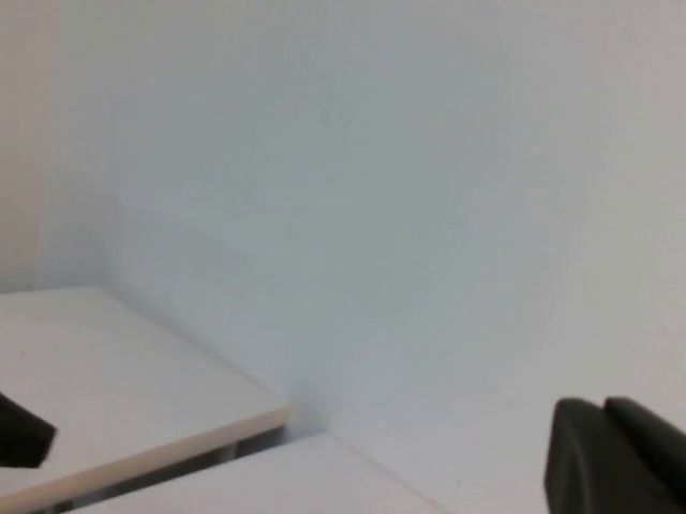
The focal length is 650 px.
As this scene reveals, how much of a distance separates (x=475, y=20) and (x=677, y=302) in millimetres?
347

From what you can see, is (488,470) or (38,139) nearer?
(488,470)

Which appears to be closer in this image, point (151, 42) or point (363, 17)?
point (363, 17)

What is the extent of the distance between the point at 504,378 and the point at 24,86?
111.8 centimetres

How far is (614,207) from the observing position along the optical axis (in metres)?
0.593

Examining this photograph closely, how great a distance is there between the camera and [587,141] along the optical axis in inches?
23.84

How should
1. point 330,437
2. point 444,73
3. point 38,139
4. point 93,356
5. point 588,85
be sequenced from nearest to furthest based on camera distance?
1. point 588,85
2. point 444,73
3. point 330,437
4. point 93,356
5. point 38,139

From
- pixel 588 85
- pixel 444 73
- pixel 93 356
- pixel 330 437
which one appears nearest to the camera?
pixel 588 85

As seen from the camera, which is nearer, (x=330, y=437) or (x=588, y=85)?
(x=588, y=85)

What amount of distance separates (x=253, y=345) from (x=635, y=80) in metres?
0.660

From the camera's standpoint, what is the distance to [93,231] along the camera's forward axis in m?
1.394

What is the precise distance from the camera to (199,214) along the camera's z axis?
1.099m

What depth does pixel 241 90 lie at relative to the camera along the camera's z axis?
0.985 metres

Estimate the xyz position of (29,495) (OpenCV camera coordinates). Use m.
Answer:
(-0.334, 0.241, 0.704)

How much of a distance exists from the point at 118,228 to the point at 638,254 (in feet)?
3.353

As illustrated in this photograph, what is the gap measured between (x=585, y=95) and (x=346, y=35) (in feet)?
1.099

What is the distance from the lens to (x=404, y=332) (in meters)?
0.787

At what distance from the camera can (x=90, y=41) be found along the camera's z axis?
133.2 centimetres

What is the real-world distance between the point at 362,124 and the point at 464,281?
0.792 feet

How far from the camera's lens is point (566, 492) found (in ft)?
0.350

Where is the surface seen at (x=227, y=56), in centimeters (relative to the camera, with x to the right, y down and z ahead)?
(-17.4, -33.0, 100.3)

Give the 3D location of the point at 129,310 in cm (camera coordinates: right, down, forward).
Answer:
(-41.0, 7.6, 126.6)

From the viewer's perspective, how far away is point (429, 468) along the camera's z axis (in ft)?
2.553
